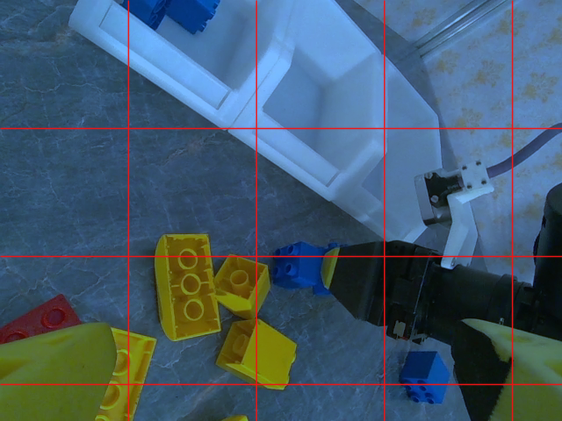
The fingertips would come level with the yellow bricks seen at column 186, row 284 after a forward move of 10.7 centimeters.
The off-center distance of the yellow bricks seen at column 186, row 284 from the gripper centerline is 6.0 centimeters left.
